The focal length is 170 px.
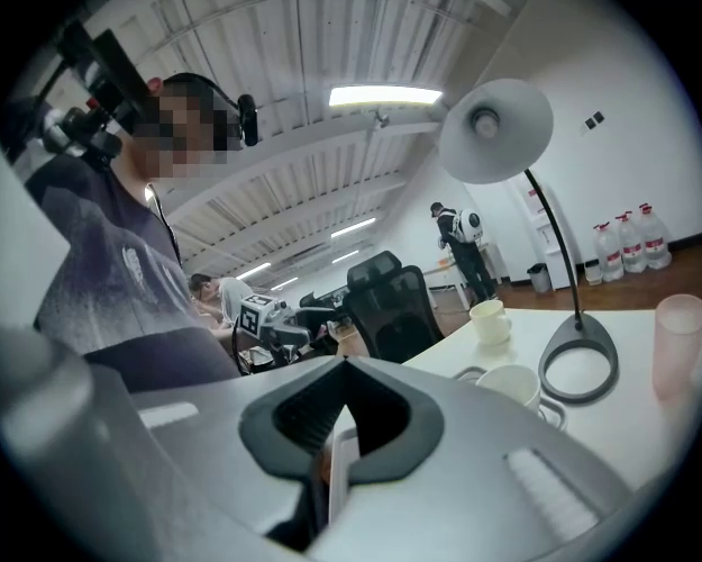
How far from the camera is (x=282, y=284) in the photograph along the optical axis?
449.4 centimetres

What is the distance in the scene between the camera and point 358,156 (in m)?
2.387

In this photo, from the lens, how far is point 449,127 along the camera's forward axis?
0.381 feet

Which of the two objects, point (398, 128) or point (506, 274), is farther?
point (506, 274)

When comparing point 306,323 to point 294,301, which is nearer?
point 306,323

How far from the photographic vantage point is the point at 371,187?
10.369 feet

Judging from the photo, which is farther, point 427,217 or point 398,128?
point 427,217

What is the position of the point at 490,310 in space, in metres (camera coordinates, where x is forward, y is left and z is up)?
(0.372, -0.365, -0.081)

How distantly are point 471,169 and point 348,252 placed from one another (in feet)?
14.734

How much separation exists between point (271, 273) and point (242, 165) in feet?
11.337

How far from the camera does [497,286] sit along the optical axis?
7.254 ft

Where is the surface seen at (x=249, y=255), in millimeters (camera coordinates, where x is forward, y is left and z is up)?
(4001, 2637, 643)

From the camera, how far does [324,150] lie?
1639 mm

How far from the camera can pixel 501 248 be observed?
1922 millimetres

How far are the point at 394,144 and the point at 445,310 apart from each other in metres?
2.977

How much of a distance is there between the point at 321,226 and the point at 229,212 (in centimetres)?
243.9

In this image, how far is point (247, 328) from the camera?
31.4 centimetres

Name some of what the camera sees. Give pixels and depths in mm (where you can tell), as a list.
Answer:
- white cup [508, 386]
- cream mug [489, 322]: 326 mm
- pink cup [681, 328]
